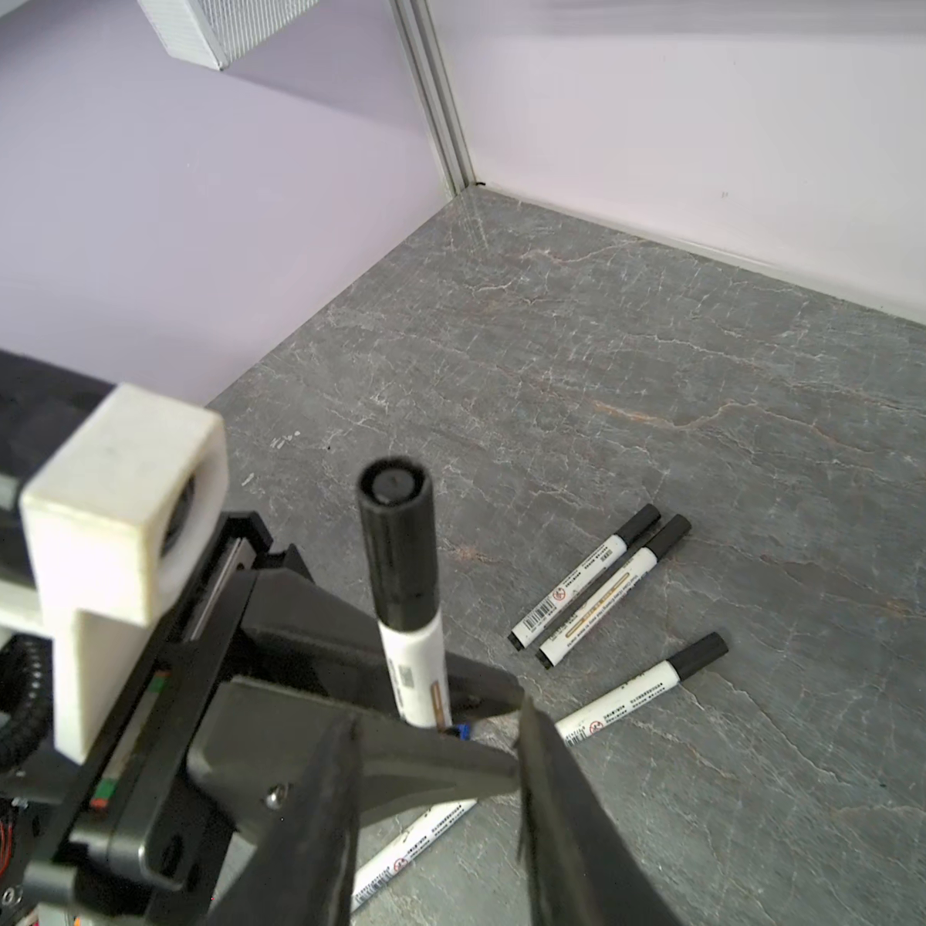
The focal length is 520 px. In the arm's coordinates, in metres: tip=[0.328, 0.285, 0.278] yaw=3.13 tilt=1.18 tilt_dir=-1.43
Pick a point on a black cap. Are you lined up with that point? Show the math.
Black cap: at (397, 509)
Going straight down, the gripper lands at: (595, 847)
Offset right in the image ~ 0.006 m, after correcting for the viewing angle (in raw pixels, the point is left of the landing spot)
Offset up in the image ~ 0.024 m
Image right, in the arm's axes = (cos(yaw), sin(yaw)) = (cos(3.13), sin(3.13)) = (-1.000, 0.012)
Image up, in the arm's axes = (-sin(yaw), cos(yaw)) = (-0.012, -1.000)
Move = offset right * image right + offset up * image up = 0.006 * (-1.000, 0.012) + 0.024 * (-0.012, -1.000) = (-0.006, -0.024) m
Goal = tip + move = (0.328, 0.285) + (-0.006, -0.024) = (0.322, 0.261) m
Distance to move = sqrt((-0.006)**2 + (-0.024)**2) = 0.025 m
Lined up (within 0.02 m)? 0.025 >= 0.02, so no
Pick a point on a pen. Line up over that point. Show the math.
Pen: at (597, 606)
Going straight down, the gripper lands at: (595, 847)
Offset right in the image ~ 0.027 m
Offset up in the image ~ 0.121 m
Image right, in the arm's axes = (cos(yaw), sin(yaw)) = (cos(3.13), sin(3.13)) = (-1.000, 0.012)
Image up, in the arm's axes = (-sin(yaw), cos(yaw)) = (-0.012, -1.000)
Move = offset right * image right + offset up * image up = 0.027 * (-1.000, 0.012) + 0.121 * (-0.012, -1.000) = (-0.028, -0.121) m
Goal = tip + move = (0.328, 0.285) + (-0.028, -0.121) = (0.300, 0.164) m
Distance to move = sqrt((-0.028)**2 + (-0.121)**2) = 0.124 m
Lined up before moving (within 0.02 m)? 0.124 >= 0.02, so no
